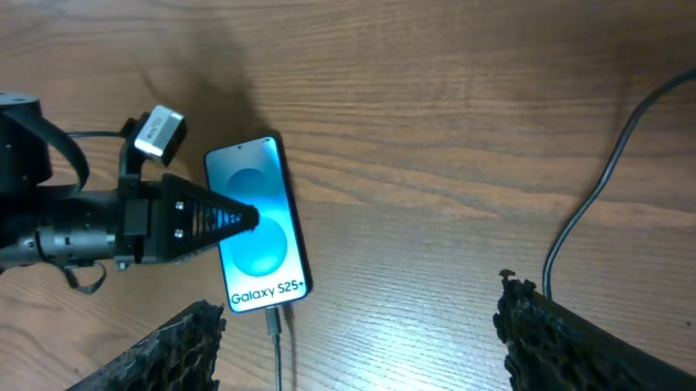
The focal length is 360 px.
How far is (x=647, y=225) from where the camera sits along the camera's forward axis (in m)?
0.231

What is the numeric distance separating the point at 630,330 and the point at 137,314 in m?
0.471

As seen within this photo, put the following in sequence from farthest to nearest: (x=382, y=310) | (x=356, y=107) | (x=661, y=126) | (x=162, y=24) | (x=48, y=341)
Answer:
1. (x=48, y=341)
2. (x=162, y=24)
3. (x=356, y=107)
4. (x=382, y=310)
5. (x=661, y=126)

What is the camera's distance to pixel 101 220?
0.833ft

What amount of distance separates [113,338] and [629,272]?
52.6 cm

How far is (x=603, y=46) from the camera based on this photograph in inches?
9.70

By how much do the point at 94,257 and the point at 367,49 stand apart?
0.278 metres

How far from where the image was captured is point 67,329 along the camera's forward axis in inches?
18.52

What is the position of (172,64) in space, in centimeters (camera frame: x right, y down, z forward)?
(-20.7, -15.5, 41.9)

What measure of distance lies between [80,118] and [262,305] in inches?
15.40

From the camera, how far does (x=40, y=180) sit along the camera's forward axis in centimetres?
25.7

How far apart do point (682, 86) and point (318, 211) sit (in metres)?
0.273

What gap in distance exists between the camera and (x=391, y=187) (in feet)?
0.990

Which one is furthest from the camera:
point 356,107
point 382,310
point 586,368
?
point 356,107

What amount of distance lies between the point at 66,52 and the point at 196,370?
619mm

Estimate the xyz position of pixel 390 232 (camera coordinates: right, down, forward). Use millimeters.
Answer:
(35, 31, 300)

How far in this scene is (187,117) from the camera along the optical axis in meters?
0.404

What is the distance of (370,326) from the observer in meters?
0.301

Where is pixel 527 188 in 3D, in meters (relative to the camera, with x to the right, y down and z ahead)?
(0.130, -0.005, 0.260)

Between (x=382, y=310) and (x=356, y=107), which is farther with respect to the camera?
(x=356, y=107)

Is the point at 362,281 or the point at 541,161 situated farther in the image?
the point at 362,281

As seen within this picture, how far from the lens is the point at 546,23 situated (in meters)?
0.262

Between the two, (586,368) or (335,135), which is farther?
(335,135)
